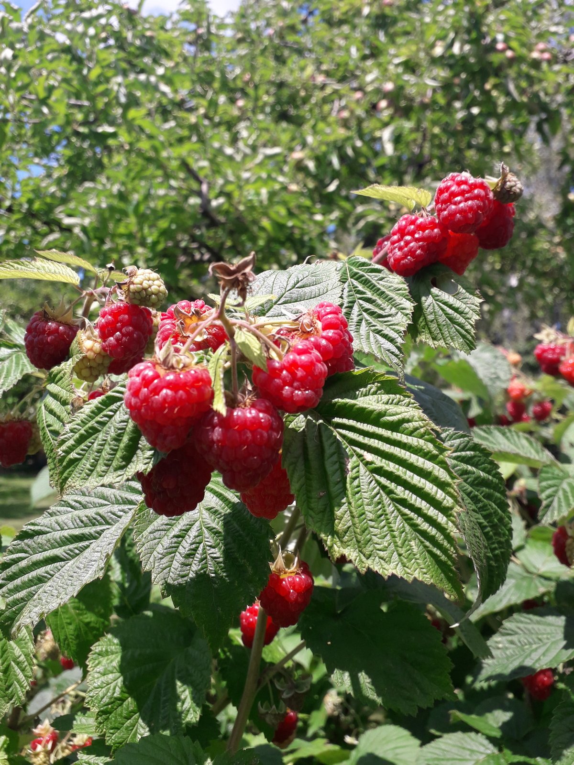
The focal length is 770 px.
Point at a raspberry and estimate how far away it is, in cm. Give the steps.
Pixel: (241, 442)
Endpoints: (216, 470), (273, 406)
Size in pixels = √((273 - 216)² + (470 - 406)²) = 86 px
Actual size ≈ 1.9 cm
Distance from the camera = focal length · actual size / size in pixels = 770 · 1.9 / 86 = 17.0 cm
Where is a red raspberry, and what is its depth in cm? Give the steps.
Pixel: (168, 401)
Endpoints: (141, 431), (197, 367)
Size in pixels = √((197 - 141)² + (431 - 367)²) = 85 px
Actual size ≈ 1.9 cm
Distance from the camera = focal length · actual size / size in pixels = 770 · 1.9 / 85 = 17.2 cm
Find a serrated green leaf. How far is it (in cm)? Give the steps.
Pixel: (375, 480)
Endpoints: (326, 385), (450, 591)
Size in pixels = √((450 - 326)² + (591 - 385)²) = 240 px
Actual size ≈ 6.0 cm
Distance from the camera = focal length · actual size / size in pixels = 770 · 6.0 / 240 = 19.2 cm
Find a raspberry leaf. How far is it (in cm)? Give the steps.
Pixel: (207, 558)
Endpoints: (184, 513), (237, 616)
Size in pixels = √((237 - 184)² + (616 - 513)²) = 116 px
Actual size ≈ 3.2 cm
Distance from the camera = focal length · actual size / size in pixels = 770 · 3.2 / 116 = 21.2 cm
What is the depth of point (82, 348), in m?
0.22
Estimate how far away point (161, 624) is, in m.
0.27
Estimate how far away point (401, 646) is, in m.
0.26
